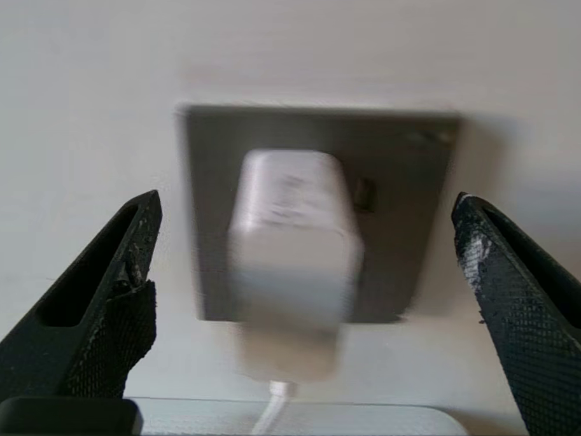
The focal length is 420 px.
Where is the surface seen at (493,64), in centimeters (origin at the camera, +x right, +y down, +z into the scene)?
(6.1, -4.6, 12.8)

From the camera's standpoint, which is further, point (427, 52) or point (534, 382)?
point (427, 52)

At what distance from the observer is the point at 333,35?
0.408 ft

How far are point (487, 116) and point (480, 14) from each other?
3.1cm

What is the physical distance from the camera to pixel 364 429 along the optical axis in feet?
0.673

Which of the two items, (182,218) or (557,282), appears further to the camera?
(182,218)

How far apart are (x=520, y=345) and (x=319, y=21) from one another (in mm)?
101

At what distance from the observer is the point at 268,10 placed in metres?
0.122

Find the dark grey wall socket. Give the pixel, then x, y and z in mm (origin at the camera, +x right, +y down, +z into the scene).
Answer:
(405, 177), at (38, -13, 139)

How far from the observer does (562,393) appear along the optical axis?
7.9 cm

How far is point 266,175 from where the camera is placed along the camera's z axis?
114 millimetres

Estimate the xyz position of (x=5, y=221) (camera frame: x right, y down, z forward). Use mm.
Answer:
(-119, 1, 165)

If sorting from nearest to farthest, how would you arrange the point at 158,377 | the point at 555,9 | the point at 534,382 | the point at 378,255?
the point at 534,382, the point at 555,9, the point at 378,255, the point at 158,377

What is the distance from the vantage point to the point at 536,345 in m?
0.087

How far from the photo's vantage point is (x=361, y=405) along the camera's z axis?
0.698ft

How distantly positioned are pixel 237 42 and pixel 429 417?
191mm

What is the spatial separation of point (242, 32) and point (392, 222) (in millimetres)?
80

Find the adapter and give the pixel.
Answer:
(295, 254)

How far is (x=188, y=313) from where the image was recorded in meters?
0.187
